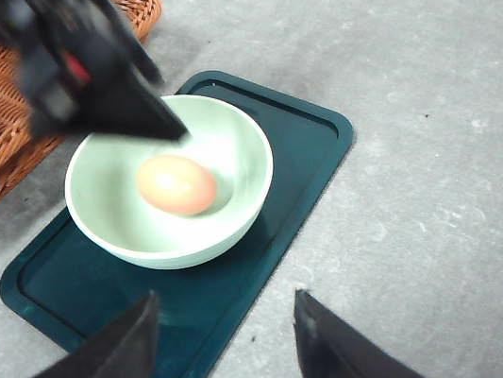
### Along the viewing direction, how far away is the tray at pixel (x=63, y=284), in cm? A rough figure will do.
I'd estimate 30 centimetres.

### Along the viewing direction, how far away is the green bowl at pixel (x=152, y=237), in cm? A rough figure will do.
I'd estimate 31 centimetres.

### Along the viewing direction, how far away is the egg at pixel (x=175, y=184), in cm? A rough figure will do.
I'd estimate 29 centimetres.

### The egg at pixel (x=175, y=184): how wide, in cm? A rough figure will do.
4 centimetres or so.

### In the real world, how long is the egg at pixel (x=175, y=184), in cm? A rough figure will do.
It's about 6 centimetres long.

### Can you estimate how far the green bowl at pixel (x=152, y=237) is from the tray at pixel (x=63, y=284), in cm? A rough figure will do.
Somewhere around 7 centimetres.

